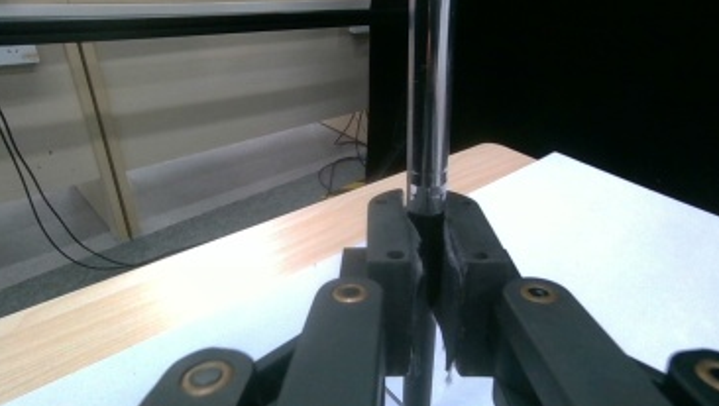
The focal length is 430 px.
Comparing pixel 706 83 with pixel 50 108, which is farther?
pixel 50 108

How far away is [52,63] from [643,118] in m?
1.442

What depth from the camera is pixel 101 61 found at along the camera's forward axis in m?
1.158

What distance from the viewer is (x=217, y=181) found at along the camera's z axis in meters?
1.771

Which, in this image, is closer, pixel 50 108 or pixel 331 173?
pixel 50 108

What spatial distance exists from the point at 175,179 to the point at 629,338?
67.46 inches

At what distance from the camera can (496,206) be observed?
444 millimetres

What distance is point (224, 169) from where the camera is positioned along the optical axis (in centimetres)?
184.7

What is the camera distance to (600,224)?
16.78 inches

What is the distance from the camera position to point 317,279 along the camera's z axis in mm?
332

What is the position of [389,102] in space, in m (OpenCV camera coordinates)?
(0.105, -0.340, 1.443)

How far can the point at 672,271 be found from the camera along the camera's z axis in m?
0.366

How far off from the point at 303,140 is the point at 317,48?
0.597m

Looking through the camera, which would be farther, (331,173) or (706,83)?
(331,173)

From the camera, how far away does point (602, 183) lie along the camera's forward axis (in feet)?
1.662

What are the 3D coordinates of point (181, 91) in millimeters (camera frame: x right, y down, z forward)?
(-551, -348, 1344)

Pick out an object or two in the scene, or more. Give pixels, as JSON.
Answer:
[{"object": "rod", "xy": [429, 93]}]

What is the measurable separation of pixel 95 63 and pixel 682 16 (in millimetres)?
1412
